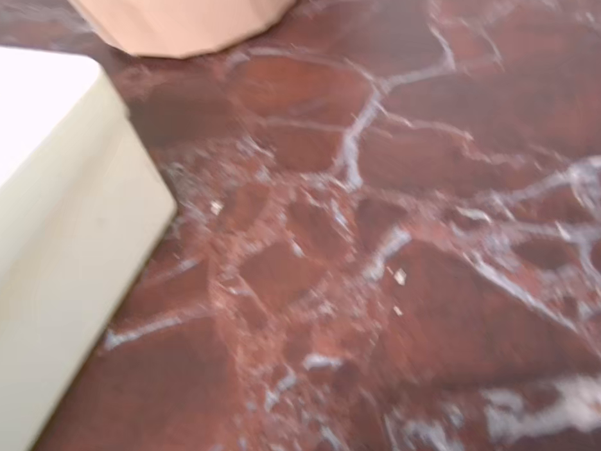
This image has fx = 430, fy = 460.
Q: How far is the spot at pixel x=179, y=194 from me, looking through this camera, in millimetres? Leave out the unit.
A: 246
Q: How far is the spot at pixel x=232, y=184 from me, looking through this camera, in millimetres? Leave out the unit.
A: 243
Q: How far is the spot at pixel x=36, y=350 from me, looking through this camera, in millimetres? Leave out the unit.
A: 174
Q: How far is the spot at pixel x=269, y=386 from me, looking through this camera, in millimetres? Leave out the unit.
A: 174
Q: How far is the spot at pixel x=440, y=175 from me, looking through this camera, in millimetres? Leave out the unit.
A: 218
Q: How far is the spot at pixel x=86, y=173 from me, looking through this camera, in millimetres? Leave out the unit.
A: 180
Q: For this image, determine the depth of the spot at pixel x=80, y=397. In millimetres, please. Leave out the unit.
A: 189
